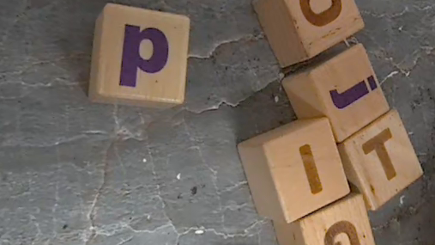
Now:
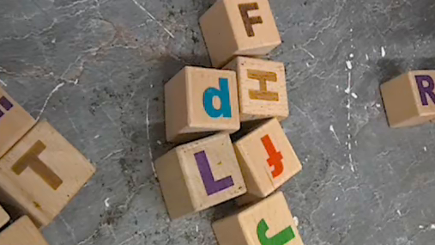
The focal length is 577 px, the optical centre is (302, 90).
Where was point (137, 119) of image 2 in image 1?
out of view
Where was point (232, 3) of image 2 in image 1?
out of view
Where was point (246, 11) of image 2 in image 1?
out of view
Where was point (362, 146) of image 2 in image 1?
out of view
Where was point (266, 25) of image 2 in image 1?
out of view
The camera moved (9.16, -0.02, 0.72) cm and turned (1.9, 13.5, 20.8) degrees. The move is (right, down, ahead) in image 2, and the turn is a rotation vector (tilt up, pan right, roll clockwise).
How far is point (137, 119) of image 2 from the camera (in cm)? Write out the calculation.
Same point in image 1: out of view, so can't triangulate
Depth ≈ 29.2 cm
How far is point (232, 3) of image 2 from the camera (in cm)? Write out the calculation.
Same point in image 1: out of view, so can't triangulate
Depth ≈ 31.1 cm
